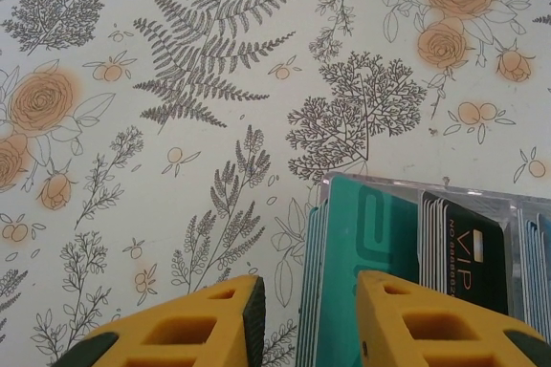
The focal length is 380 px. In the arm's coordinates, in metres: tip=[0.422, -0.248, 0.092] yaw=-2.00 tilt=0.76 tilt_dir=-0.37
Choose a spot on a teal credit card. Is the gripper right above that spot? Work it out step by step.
Teal credit card: pixel (373, 224)
Where the gripper would land: (313, 290)
Gap right in the image: about 0.019 m
Gap up in the image: about 0.020 m
Image right, in the arm's axes = (cos(yaw), sin(yaw)) = (cos(-2.00), sin(-2.00)) = (-0.416, -0.909)
Image up, in the arm's axes = (-sin(yaw), cos(yaw)) = (0.909, -0.416)
Move = gap right * image right + gap up * image up = 0.019 * (-0.416, -0.909) + 0.020 * (0.909, -0.416) = (0.010, -0.026) m
New position = tip + move = (0.422, -0.248) + (0.010, -0.026) = (0.432, -0.274) m
Distance to move = sqrt(0.010^2 + (-0.026)^2) = 0.028 m
Lined up (within 0.02 m)? 0.028 >= 0.02, so no
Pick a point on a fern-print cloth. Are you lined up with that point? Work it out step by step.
Fern-print cloth: pixel (194, 68)
Where the gripper would land: (313, 290)
Gap right in the image: about -0.070 m
Gap up in the image: about 0.119 m
Image right, in the arm's axes = (cos(yaw), sin(yaw)) = (cos(-2.00), sin(-2.00)) = (-0.416, -0.909)
Image up, in the arm's axes = (-sin(yaw), cos(yaw)) = (0.909, -0.416)
Move = gap right * image right + gap up * image up = -0.070 * (-0.416, -0.909) + 0.119 * (0.909, -0.416) = (0.137, 0.014) m
New position = tip + move = (0.422, -0.248) + (0.137, 0.014) = (0.559, -0.234) m
Distance to move = sqrt(0.137^2 + 0.014^2) = 0.138 m
Lined up (within 0.02 m)? 0.138 >= 0.02, so no
